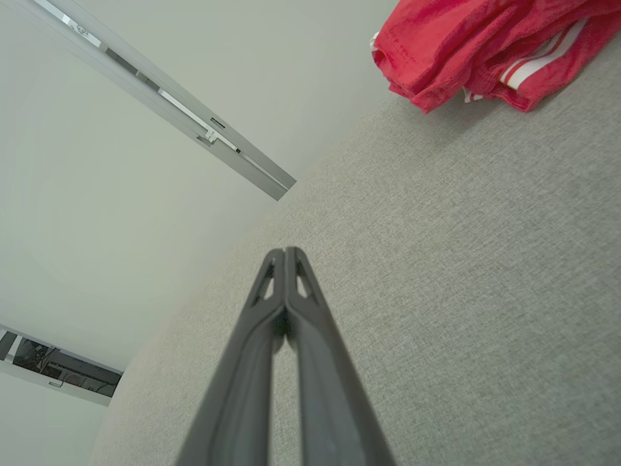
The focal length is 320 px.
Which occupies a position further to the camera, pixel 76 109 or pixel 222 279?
pixel 76 109

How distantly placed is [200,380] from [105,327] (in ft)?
3.02

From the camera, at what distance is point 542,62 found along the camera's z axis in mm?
217

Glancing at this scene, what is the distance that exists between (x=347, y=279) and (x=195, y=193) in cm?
64.2

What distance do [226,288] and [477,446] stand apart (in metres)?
0.34

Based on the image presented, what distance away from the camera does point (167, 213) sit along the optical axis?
2.692 ft

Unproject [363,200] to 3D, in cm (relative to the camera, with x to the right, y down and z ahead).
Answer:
(4.9, -3.0, 30.6)

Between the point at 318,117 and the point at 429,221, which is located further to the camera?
the point at 318,117

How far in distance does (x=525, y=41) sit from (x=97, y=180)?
0.85m

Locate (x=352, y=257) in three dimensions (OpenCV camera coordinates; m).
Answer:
(0.035, 0.021, 0.273)

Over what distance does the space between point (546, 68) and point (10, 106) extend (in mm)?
915

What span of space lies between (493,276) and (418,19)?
0.21 meters

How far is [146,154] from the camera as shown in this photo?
723mm

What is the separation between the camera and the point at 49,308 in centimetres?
95.3

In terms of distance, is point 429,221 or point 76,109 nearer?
point 429,221

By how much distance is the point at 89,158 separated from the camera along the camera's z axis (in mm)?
706

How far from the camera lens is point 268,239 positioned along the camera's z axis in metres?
0.43

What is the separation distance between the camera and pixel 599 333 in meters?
0.15

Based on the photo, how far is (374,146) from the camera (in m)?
0.35

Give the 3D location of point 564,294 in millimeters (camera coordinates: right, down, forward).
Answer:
(119, 29, 161)

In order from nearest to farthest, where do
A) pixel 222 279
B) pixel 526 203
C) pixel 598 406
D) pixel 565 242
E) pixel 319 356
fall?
1. pixel 319 356
2. pixel 598 406
3. pixel 565 242
4. pixel 526 203
5. pixel 222 279

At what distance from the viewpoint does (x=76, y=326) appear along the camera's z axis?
1016mm

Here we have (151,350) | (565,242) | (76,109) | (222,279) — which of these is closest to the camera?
(565,242)
